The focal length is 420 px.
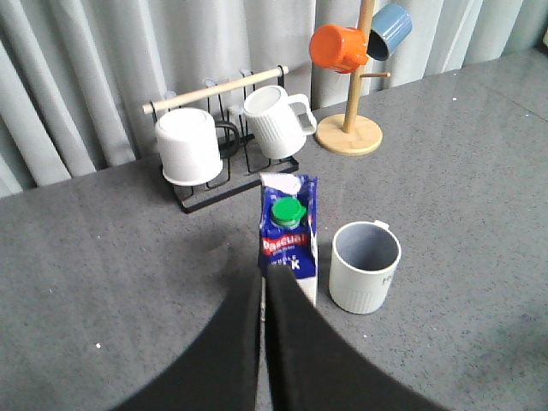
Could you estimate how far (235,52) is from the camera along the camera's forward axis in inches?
30.55

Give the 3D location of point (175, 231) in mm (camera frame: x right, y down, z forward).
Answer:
(-160, 73, 677)

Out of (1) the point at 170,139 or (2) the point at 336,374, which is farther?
(1) the point at 170,139

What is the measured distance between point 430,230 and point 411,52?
0.483m

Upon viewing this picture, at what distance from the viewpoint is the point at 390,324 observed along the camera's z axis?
0.539m

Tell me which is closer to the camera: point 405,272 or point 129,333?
point 129,333

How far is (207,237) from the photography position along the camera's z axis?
0.666 meters

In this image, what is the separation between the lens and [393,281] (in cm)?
58.6

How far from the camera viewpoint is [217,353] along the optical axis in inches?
2.86

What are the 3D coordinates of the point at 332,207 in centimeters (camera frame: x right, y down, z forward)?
(9.8, 3.6, 70.5)

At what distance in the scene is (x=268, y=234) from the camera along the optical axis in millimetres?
438

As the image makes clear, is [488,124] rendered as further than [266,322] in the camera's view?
Yes

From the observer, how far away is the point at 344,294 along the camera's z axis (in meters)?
0.537

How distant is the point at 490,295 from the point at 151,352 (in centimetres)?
44.3

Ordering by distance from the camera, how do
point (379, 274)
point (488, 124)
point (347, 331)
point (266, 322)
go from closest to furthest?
point (266, 322)
point (379, 274)
point (347, 331)
point (488, 124)

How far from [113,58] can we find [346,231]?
0.485 meters

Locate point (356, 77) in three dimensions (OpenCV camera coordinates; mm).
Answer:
(150, -198, 765)

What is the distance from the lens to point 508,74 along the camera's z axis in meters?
0.958

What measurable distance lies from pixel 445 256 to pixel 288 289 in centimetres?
57.4

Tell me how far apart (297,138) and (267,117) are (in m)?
0.075

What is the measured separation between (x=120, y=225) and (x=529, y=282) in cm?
60.9

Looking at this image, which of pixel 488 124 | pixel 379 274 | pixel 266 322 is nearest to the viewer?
pixel 266 322

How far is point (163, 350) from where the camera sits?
1.731ft
